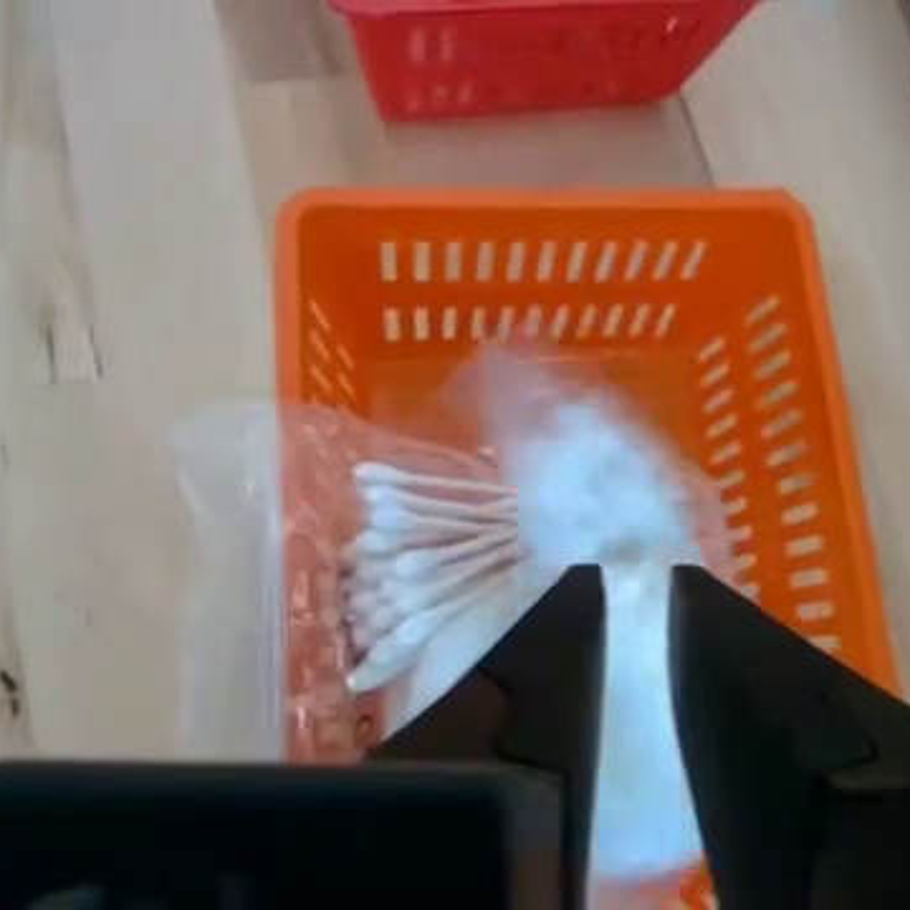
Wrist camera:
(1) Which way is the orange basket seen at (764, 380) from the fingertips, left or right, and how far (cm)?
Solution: Around 3.7 cm right.
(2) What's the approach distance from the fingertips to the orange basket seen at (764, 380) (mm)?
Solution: Close to 91 mm.
